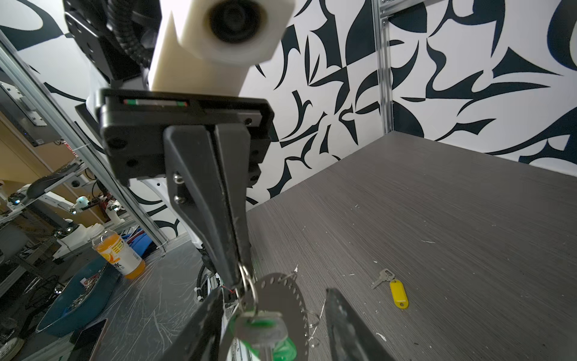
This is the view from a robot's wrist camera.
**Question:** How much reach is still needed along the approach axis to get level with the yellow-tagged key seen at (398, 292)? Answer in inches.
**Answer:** 7.1 inches

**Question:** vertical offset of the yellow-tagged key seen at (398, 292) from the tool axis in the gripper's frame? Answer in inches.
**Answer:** 9.7 inches down

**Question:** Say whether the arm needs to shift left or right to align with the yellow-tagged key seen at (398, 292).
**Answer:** Right

